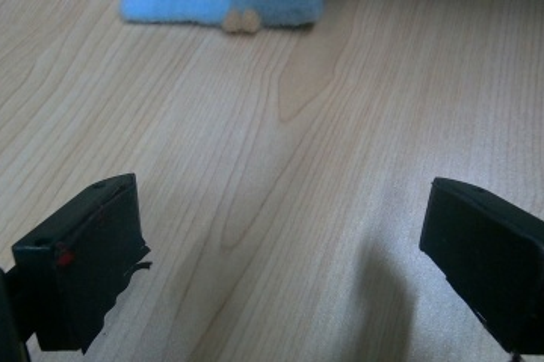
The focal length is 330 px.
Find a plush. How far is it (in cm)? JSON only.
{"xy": [241, 15], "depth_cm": 16.0}
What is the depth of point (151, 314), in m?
0.107
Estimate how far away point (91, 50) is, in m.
0.165
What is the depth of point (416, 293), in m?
0.105
